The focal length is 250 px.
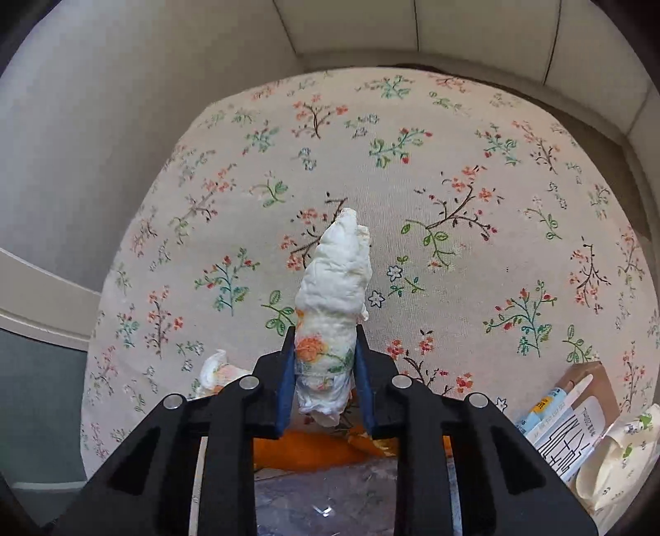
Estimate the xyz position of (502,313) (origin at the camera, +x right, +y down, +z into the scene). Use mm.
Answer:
(103, 24, 121)

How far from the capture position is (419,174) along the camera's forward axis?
6.02 inches

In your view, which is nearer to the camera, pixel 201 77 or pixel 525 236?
pixel 525 236

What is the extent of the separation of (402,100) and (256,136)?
134mm

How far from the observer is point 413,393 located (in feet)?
0.23

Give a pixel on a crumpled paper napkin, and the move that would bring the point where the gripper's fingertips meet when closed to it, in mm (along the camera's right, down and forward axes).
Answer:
(334, 284), offset (3, -32, -26)

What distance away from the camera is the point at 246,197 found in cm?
18.5

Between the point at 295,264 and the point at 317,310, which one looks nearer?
the point at 317,310

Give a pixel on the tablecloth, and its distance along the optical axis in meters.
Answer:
(454,165), 0.149 meters

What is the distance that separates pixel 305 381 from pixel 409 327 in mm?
66

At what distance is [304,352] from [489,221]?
0.13 meters

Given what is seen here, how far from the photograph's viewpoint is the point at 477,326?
0.405 feet

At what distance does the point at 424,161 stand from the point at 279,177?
10.6 centimetres

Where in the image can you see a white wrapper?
(615,458)

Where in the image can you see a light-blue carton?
[565, 417]

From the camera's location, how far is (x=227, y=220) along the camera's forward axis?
0.603 feet

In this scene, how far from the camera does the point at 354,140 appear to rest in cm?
17.2

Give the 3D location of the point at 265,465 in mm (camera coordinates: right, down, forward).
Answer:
(-33, 108, 109)

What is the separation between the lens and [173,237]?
200mm

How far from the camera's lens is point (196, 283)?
7.04 inches

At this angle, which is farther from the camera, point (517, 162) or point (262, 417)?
point (517, 162)
